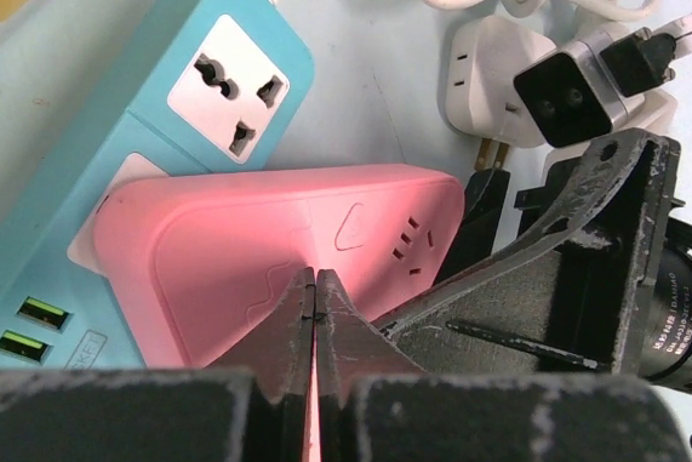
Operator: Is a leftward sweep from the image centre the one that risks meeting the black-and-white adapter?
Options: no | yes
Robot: no
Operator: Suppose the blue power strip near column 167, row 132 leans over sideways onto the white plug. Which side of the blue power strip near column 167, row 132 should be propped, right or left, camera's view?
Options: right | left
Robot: right
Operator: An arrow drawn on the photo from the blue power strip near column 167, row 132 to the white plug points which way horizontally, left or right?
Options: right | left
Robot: right
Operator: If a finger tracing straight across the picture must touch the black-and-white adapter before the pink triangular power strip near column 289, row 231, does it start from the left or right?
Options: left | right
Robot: right
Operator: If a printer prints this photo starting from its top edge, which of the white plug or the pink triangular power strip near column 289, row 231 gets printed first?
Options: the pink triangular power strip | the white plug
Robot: the white plug
